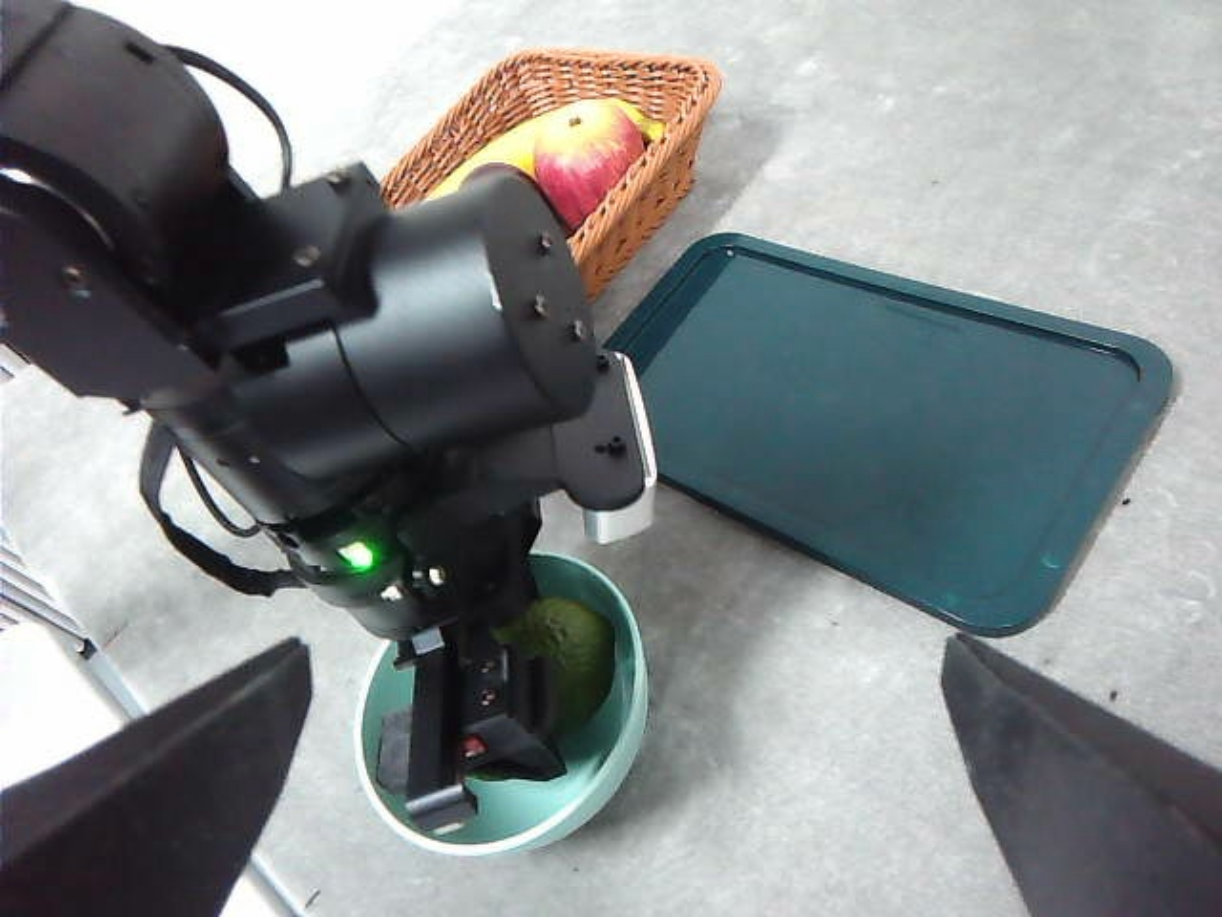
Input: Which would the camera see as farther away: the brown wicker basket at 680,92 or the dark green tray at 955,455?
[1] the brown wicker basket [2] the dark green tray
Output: [1] the brown wicker basket
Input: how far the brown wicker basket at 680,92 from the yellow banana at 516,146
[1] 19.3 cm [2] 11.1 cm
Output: [2] 11.1 cm
